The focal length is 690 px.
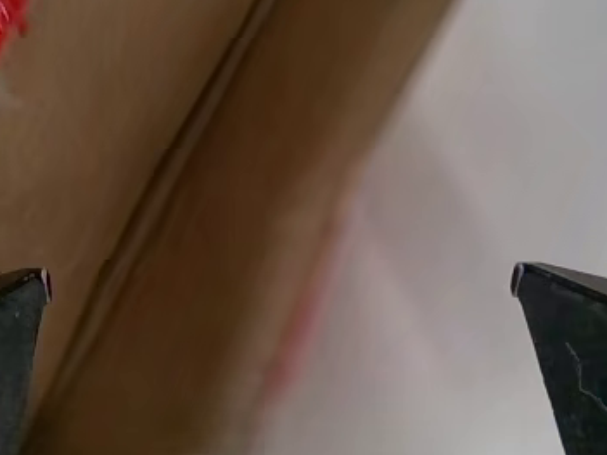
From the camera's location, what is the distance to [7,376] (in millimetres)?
83

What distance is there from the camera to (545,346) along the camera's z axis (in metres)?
0.10

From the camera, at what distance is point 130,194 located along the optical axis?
16.5 centimetres

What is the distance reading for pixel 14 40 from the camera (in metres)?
0.11

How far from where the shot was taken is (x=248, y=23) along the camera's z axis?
18.3 centimetres

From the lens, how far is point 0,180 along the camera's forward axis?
116mm

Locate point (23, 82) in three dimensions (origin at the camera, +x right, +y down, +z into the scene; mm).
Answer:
(-48, -25, 114)

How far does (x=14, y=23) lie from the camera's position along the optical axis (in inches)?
4.29

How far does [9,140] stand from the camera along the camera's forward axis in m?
0.12

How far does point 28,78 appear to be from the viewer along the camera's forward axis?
0.12 m
